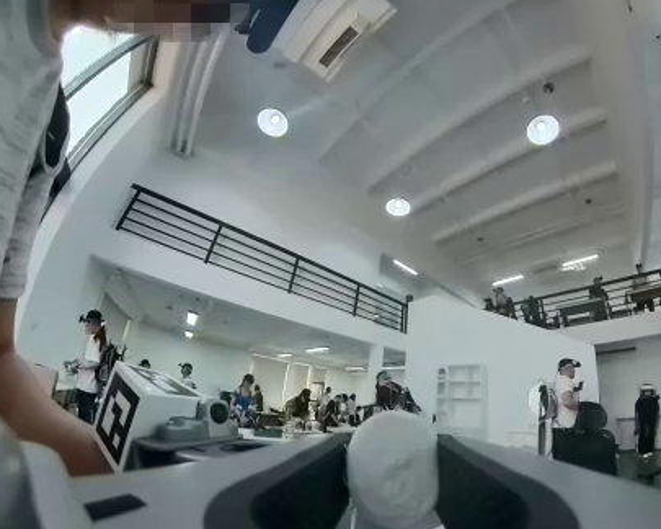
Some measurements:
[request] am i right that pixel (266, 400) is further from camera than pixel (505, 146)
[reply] yes
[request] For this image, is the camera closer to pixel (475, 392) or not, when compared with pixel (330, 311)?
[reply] yes
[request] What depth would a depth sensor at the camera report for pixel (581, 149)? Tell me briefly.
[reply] About 3.36 m from the camera.
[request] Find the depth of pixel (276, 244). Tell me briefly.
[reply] Roughly 4.96 m from the viewpoint.
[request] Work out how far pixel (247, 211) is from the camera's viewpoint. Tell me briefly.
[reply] Somewhere near 4.86 m.
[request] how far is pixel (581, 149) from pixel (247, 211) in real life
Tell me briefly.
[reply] It comes to 6.99 m.
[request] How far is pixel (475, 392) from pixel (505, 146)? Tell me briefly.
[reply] 5.14 m or so.
